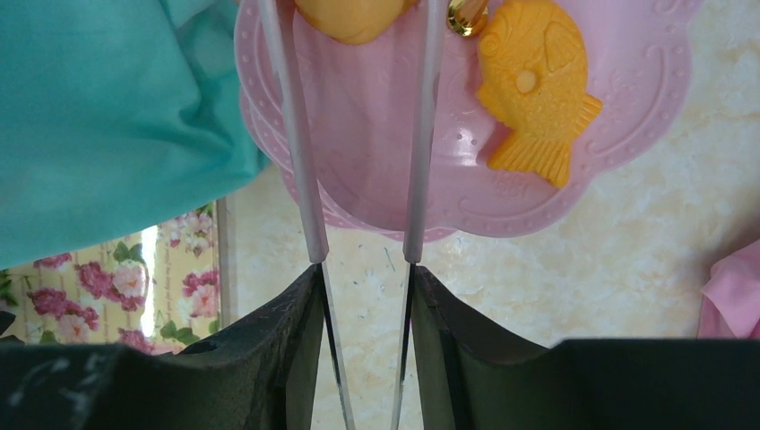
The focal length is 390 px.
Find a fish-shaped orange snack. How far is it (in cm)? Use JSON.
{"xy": [531, 48], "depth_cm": 12.1}
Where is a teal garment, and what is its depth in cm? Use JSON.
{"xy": [127, 147], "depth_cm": 24.6}
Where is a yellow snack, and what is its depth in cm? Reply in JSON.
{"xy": [352, 20], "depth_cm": 11.6}
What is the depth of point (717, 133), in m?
0.345
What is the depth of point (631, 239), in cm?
35.9
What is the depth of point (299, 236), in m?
0.353
